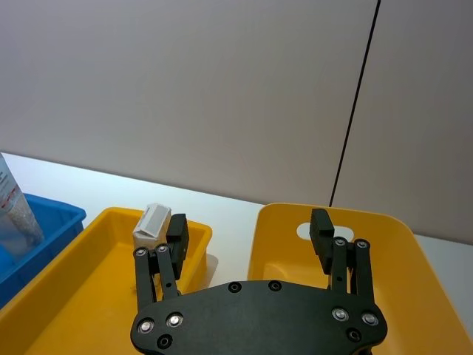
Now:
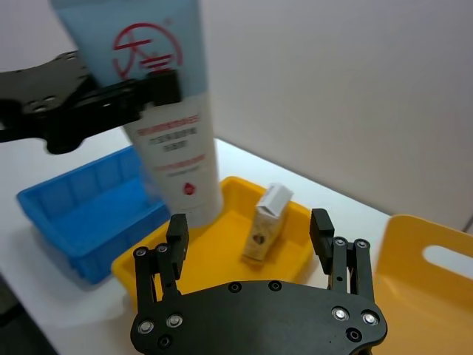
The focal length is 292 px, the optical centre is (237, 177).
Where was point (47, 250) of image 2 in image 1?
out of view
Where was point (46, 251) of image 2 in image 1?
out of view
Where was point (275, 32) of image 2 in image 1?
[124, 55]
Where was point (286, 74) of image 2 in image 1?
[146, 94]
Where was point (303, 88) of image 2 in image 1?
[166, 105]
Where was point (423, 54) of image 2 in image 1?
[257, 61]
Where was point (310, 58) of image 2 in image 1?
[164, 76]
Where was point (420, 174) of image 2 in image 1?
[285, 164]
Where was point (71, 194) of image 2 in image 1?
out of view
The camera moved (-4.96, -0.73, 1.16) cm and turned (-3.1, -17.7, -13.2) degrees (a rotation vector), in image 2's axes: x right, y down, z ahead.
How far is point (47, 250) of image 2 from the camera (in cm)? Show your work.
Match in image 1: out of view, so can't triangulate
Depth by eye ~ 42.1 cm
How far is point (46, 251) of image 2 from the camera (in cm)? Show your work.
Match in image 1: out of view, so can't triangulate
Depth by eye ~ 41.9 cm
